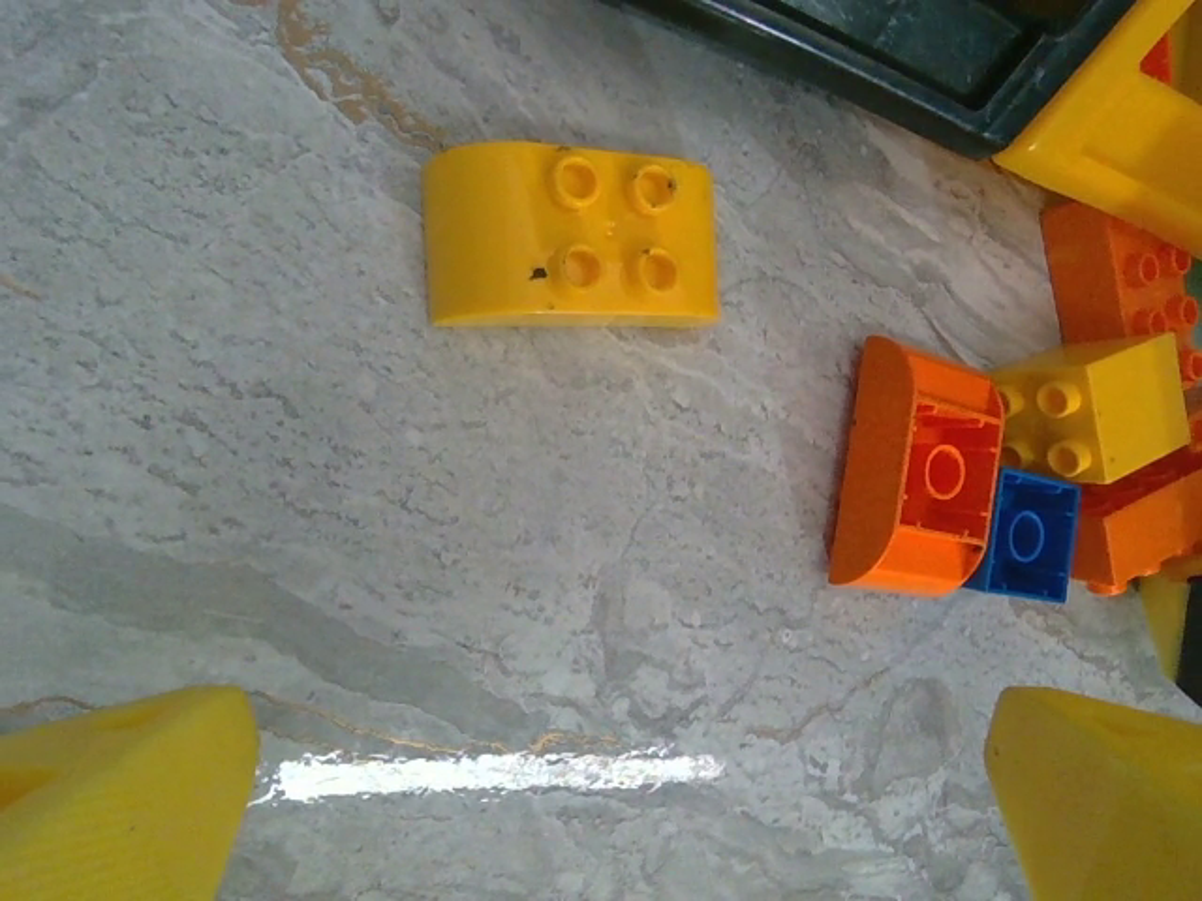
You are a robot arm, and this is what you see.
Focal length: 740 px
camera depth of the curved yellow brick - 0.138 m.
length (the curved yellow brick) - 0.060 m.
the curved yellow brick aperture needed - 0.033 m.
